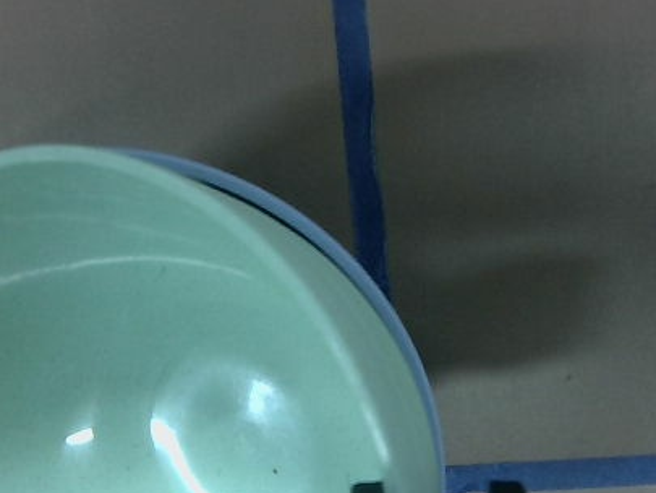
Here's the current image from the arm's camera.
What depth would a depth sensor at the camera report for the spot at 413,33? Roughly is fine. Say it as you would aloud. Twenty-two centimetres.
What's the distance to the spot at 525,289 from the camera position? Roughly is fine. Say it as you would aloud. Twenty-three centimetres.
please estimate depth for the spot at 106,467
Roughly is fine. Say it as you would aloud. Twenty-one centimetres.
